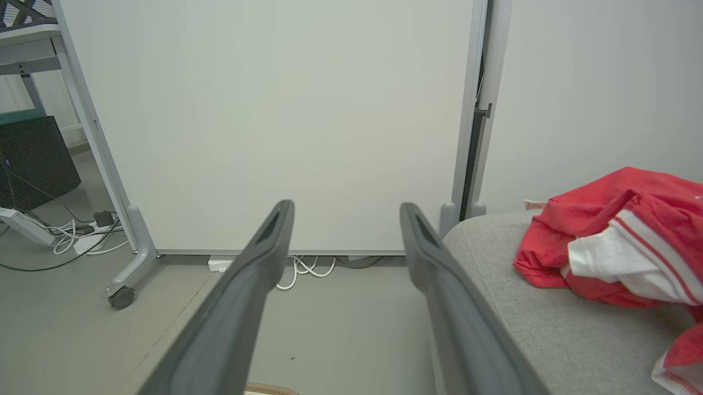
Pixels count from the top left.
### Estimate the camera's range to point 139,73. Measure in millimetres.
Around 660 millimetres.

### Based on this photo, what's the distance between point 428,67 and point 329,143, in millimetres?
Around 295 millimetres.

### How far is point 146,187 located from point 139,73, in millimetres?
Around 327 millimetres.

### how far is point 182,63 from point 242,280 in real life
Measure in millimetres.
Around 767 millimetres.

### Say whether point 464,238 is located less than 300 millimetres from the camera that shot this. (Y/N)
N.

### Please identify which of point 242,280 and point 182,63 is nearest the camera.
Point 242,280.

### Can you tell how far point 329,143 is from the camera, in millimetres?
Around 704 millimetres.

